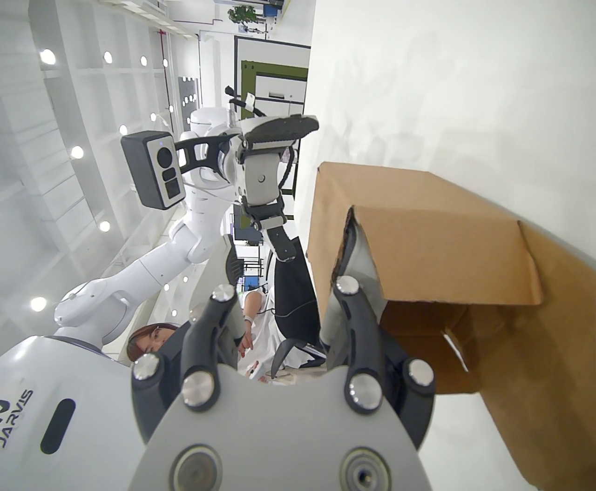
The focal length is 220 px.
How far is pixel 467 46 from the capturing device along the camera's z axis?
12.2 centimetres

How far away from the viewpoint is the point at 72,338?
0.377 m

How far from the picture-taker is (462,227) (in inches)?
3.55

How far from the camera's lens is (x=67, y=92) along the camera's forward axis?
3.130 m

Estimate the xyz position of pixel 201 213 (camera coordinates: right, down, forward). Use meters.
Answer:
(-0.195, -0.039, 0.448)

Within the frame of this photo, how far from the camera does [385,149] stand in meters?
0.211

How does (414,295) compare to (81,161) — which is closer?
(414,295)

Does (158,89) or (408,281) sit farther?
(158,89)

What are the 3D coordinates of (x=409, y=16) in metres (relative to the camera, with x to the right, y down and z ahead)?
(0.093, -0.179, 0.169)

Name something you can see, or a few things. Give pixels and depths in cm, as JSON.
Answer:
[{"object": "carton", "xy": [419, 242], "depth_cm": 8.1}]

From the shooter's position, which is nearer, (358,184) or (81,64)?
(358,184)

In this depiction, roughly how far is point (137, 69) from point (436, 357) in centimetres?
623.7

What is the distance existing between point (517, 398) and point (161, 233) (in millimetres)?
6203

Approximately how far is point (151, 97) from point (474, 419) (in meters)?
6.441

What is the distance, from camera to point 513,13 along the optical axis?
3.64 inches

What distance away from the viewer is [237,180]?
24.4 centimetres

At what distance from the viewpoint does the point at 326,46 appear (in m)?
0.357

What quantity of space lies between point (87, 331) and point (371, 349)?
23.28 inches
